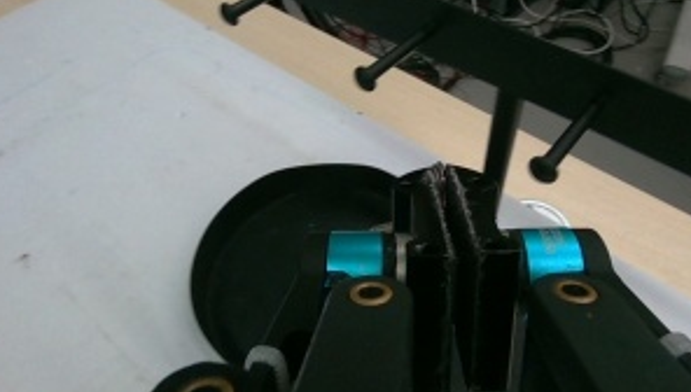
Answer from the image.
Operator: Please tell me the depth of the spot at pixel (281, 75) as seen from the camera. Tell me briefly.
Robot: The estimated depth of the spot at pixel (281, 75) from the camera is 44.9 cm.
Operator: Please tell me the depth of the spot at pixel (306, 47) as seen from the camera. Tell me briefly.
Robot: The estimated depth of the spot at pixel (306, 47) from the camera is 48.5 cm.
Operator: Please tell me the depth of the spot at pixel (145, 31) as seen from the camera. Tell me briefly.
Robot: The estimated depth of the spot at pixel (145, 31) from the camera is 50.6 cm.
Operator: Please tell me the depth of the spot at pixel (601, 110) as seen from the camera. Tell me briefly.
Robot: The estimated depth of the spot at pixel (601, 110) from the camera is 15.2 cm.
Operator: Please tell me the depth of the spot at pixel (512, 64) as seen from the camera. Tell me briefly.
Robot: The estimated depth of the spot at pixel (512, 64) from the camera is 16.9 cm.
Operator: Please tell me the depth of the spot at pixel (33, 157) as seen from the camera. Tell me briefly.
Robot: The estimated depth of the spot at pixel (33, 157) from the camera is 41.6 cm.
